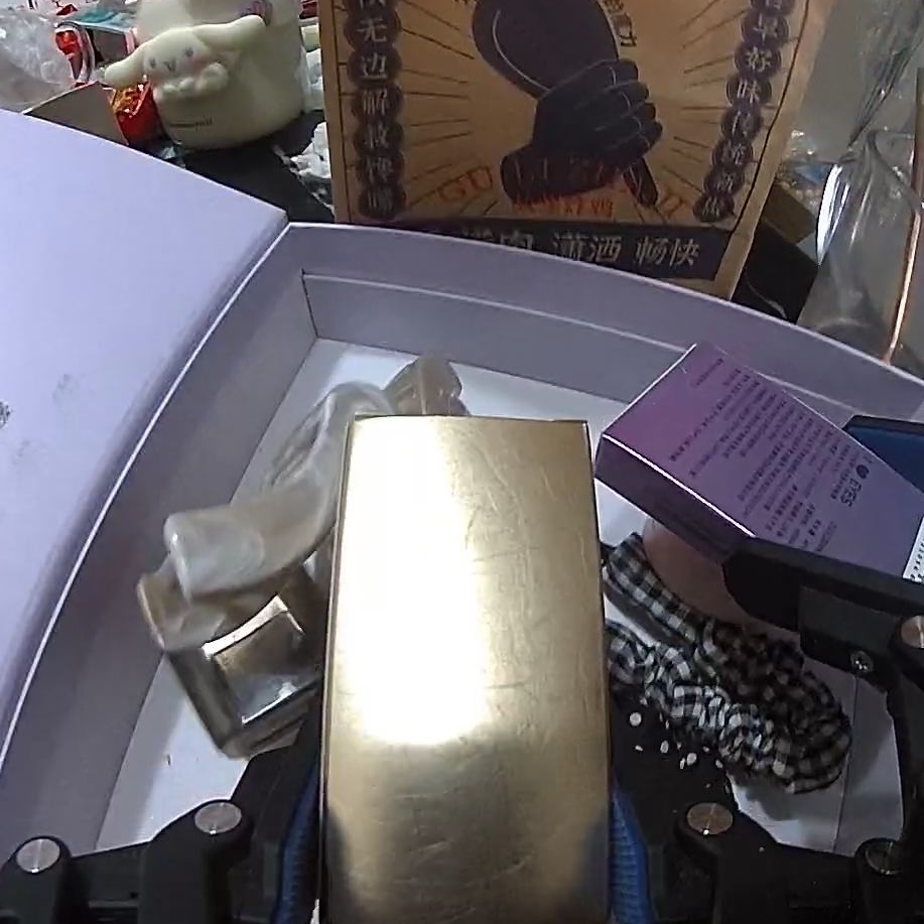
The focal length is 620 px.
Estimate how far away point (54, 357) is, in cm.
13.5
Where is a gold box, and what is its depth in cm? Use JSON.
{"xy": [468, 756], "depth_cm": 8.8}
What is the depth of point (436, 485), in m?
0.108
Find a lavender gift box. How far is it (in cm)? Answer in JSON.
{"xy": [713, 451], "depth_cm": 12.9}
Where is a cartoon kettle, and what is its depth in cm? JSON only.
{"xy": [216, 55], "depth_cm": 22.6}
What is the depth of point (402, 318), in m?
0.206
